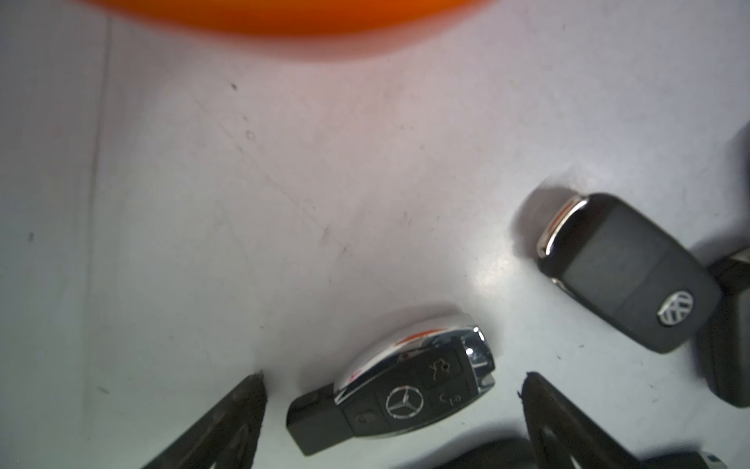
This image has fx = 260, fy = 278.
What is the fingertip distance to the silver-edged key at pixel (x=402, y=389)? -> ~0.3 in.
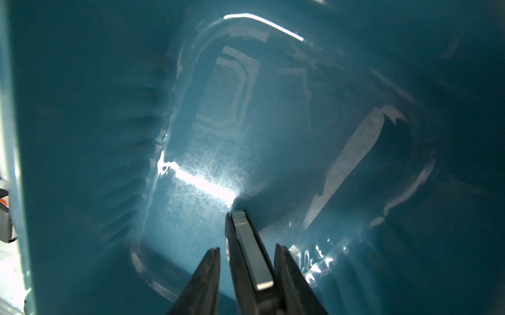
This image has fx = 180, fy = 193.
What is the fingertip distance to the car key? -> ~0.4 in.
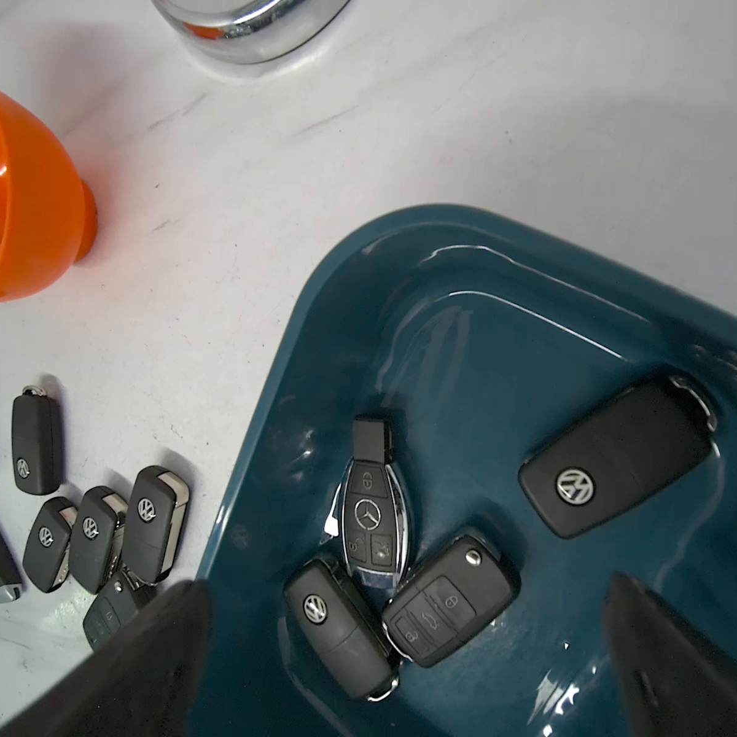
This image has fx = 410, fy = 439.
What is the fingertip distance to the dark teal storage box at pixel (x=276, y=407)? -> ~3.0 in.
